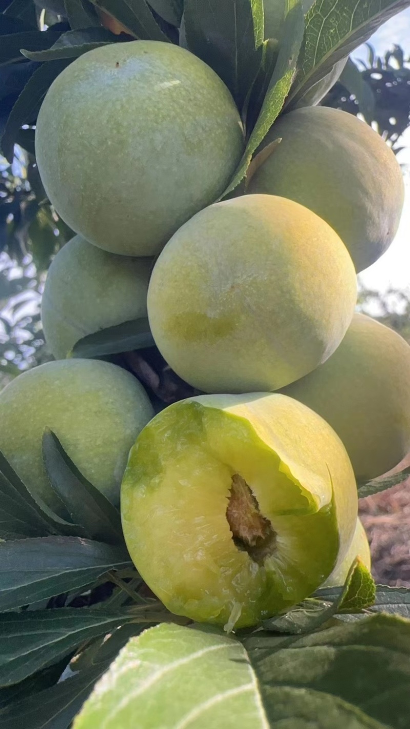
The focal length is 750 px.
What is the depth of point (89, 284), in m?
0.213
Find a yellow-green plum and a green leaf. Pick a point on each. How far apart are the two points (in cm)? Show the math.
Yellow-green plum: at (237, 507), depth ~ 15.4 cm
Green leaf: at (81, 495), depth ~ 17.1 cm
Gap in the image plane ~ 3.5 cm
Depth gap = 17.1 - 15.4 = 1.7 cm
Straight-line distance = sqrt(gap in the image plane**2 + depth gap**2) = sqrt(3.5**2 + 1.7**2) = 3.9 cm
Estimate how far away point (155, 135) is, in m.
0.179
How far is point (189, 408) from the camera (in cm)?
15.6
